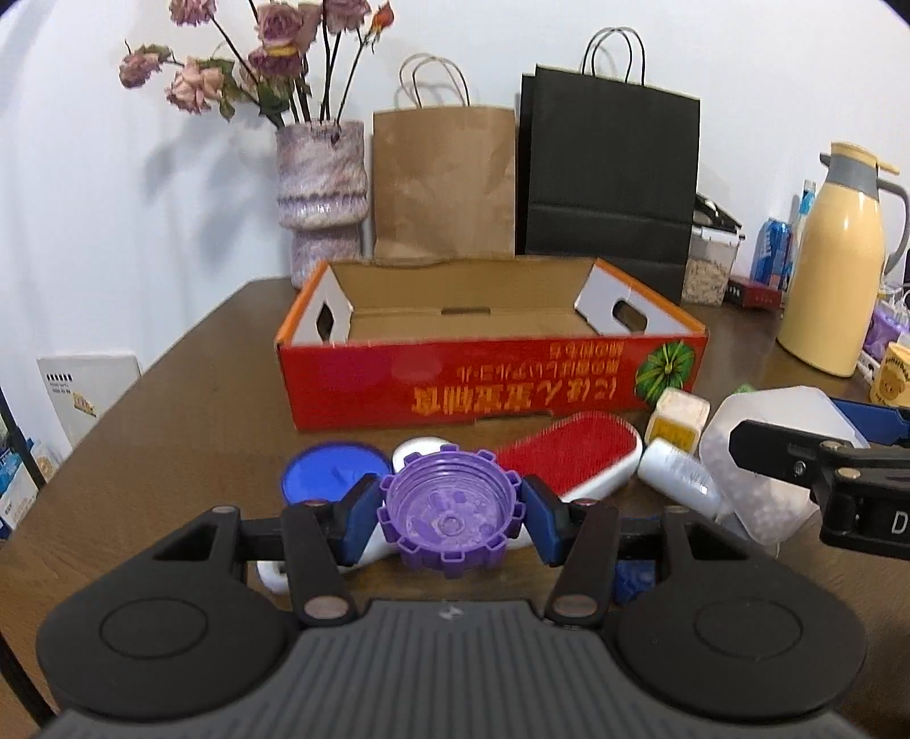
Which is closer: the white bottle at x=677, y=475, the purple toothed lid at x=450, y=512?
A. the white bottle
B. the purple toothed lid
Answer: B
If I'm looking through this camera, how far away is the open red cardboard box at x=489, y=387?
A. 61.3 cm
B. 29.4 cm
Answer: B
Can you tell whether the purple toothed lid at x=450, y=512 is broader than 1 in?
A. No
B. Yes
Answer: B
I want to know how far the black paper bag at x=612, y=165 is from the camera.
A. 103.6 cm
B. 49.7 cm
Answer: B
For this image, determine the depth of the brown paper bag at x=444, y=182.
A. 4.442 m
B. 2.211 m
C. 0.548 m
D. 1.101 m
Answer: C
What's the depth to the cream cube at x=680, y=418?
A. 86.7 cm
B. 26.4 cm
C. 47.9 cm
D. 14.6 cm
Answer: B
